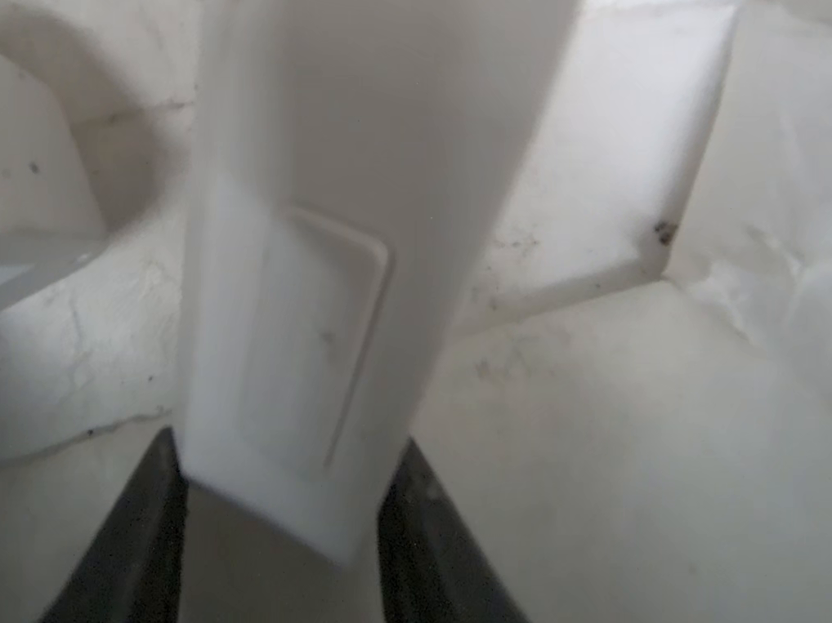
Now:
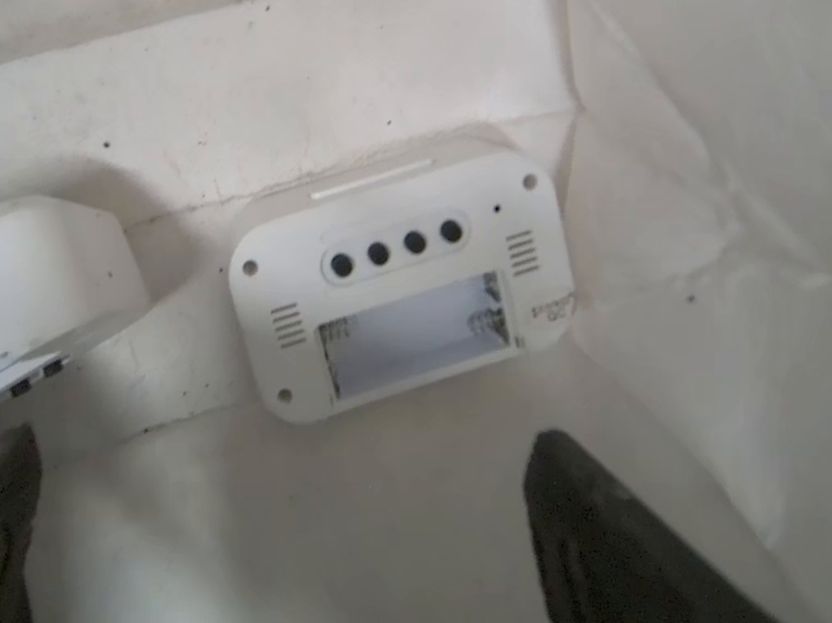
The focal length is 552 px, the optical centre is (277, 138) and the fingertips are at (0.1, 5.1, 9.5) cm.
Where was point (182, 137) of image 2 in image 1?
out of view
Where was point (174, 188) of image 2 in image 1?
[152, 69]
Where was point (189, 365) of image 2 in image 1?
[159, 337]
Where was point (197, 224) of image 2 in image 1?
[183, 131]
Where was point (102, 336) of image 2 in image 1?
[24, 285]
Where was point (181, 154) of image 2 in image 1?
[167, 13]
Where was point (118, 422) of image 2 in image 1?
[48, 420]
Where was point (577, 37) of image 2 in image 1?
out of view
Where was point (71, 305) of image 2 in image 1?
out of view
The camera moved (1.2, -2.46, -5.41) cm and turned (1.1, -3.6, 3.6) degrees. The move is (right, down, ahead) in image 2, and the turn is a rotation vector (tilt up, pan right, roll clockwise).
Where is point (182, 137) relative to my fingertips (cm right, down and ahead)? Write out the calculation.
In image 1: out of view, so can't triangulate
Depth ≈ 15.2 cm
Right of the camera = (x − centre x) × depth / focal length = (182 − 277) × 15.2 / 552 = -2.6 cm
Down from the camera = (y − centre y) × depth / focal length = (137 − 138) × 15.2 / 552 = 0.0 cm
Offset = (right, down, depth) − fingertips = (-2.6, 0.0, 15.2) − (0.1, 5.1, 9.5) = (-2.7, -5.1, 5.7) cm
If I closed now, would that point be between the fingertips? no
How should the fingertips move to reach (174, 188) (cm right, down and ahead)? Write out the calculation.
In image 1: (152, 69)
Lens distortion: small
Without the rotation = (152, 69) rotated by (-1.1, 3.6, -3.6) degrees = (185, 87)
Parallax in y = 87 − 188 = -101 px
Pixels from centre = 87 − 138 = -51 px
Depth = (focal length × move down − pixels from centre × move ahead) / parallax = (552 × (-2.46) − (-51) × (-5.41)) / (-101) = (-1357.92 − 275.91) / (-101) = -1633.83 / (-101) = 16.2 cm
Right of the camera = (x − centre x) × depth / focal length = (174 − 277) × 16.2 / 552 = -3.0 cm
Down from the camera = (y − centre y) × depth / focal length = (188 − 138) × 16.2 / 552 = 1.5 cm
Offset = (right, down, depth) − fingertips = (-3.0, 1.5, 16.2) − (0.1, 5.1, 9.5) = (-3.1, -3.6, 6.7) cm
If I closed now, would that point be between the fingertips? no
